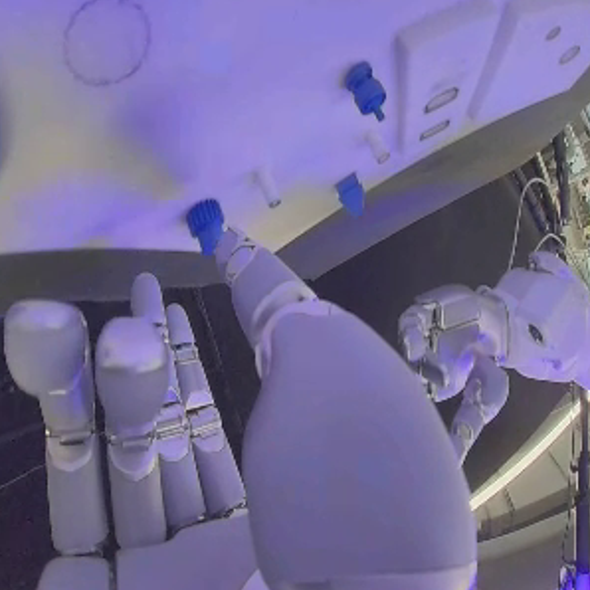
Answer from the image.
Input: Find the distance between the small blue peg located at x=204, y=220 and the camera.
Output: The small blue peg located at x=204, y=220 has a depth from the camera of 154 millimeters.
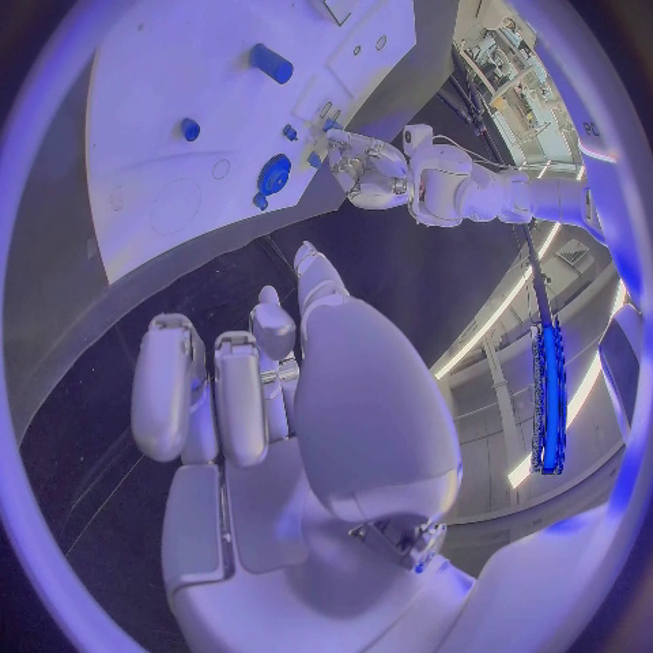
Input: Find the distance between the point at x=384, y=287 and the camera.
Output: The point at x=384, y=287 has a depth from the camera of 1070 millimeters.
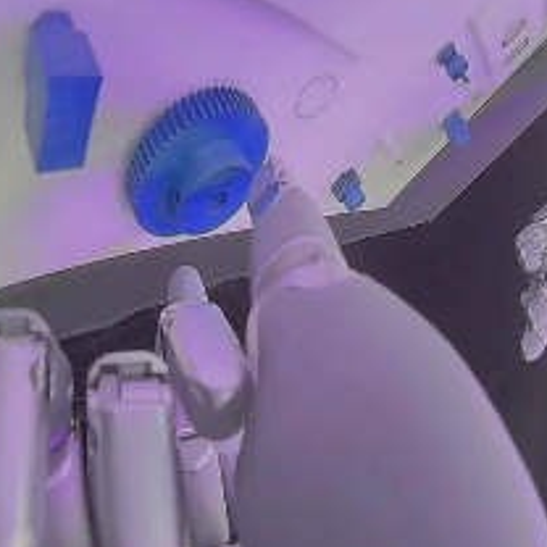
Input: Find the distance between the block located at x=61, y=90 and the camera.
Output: The block located at x=61, y=90 has a depth from the camera of 65 millimeters.
